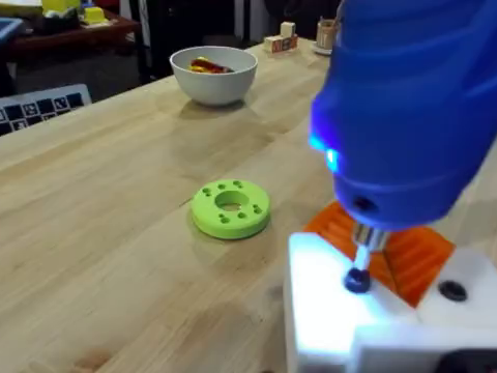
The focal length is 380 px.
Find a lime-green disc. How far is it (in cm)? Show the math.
Pixel: (231, 201)
Endpoints: (192, 209), (269, 209)
Apparent size = 269 − 192 = 77 px
Actual size ≈ 8.5 cm
Depth = focal length × actual size ÷ apparent size = 380 × 8.5 ÷ 77 = 41.9 cm
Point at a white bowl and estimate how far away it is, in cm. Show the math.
Pixel: (215, 89)
Endpoints: (175, 75), (254, 75)
Apparent size = 254 − 175 = 79 px
Actual size ≈ 13.0 cm
Depth = focal length × actual size ÷ apparent size = 380 × 13.0 ÷ 79 = 62.5 cm
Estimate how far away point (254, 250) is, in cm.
39.4
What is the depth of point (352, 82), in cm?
8.4
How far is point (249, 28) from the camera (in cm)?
254.7
